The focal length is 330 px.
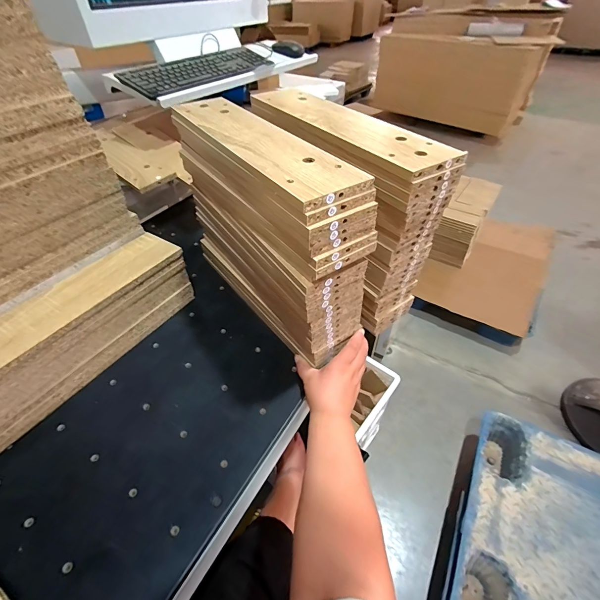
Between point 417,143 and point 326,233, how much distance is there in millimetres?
187

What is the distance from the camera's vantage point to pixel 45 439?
44.3cm

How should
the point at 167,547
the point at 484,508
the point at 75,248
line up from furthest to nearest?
the point at 484,508, the point at 75,248, the point at 167,547

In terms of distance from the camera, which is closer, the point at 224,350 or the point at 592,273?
the point at 224,350

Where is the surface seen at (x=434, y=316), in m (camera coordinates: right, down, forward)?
(0.728, 0.087, 1.760)

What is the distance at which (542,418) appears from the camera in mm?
1337

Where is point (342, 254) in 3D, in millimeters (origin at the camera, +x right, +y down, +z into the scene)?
(47, -50, 360)

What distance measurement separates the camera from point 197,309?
0.61 metres

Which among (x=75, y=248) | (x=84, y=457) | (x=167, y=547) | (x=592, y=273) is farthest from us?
(x=592, y=273)

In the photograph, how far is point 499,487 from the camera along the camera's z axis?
1.05 meters

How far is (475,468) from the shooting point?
108.1cm

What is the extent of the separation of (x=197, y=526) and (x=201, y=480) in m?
0.05

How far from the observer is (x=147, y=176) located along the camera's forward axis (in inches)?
28.96

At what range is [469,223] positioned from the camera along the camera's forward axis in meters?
1.64

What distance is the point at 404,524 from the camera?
1.10m

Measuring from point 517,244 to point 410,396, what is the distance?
48.23 inches

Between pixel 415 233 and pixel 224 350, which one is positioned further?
pixel 224 350

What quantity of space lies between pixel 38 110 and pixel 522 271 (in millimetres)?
1808

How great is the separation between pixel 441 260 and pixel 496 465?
97.8 cm

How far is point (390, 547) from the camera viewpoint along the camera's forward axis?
1083 millimetres

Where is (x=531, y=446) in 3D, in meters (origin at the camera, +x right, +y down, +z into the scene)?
(0.791, 0.500, 1.112)

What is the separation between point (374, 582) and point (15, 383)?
18.38 inches
